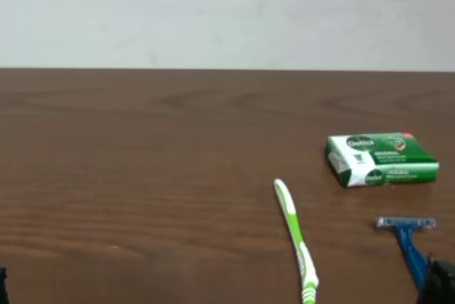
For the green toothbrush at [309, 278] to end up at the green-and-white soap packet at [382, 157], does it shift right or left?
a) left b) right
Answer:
b
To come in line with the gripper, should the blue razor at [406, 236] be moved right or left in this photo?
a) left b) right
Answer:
a
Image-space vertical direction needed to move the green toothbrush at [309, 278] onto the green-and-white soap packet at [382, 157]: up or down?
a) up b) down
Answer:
a
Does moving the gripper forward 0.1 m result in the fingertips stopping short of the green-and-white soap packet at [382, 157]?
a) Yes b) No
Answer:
a
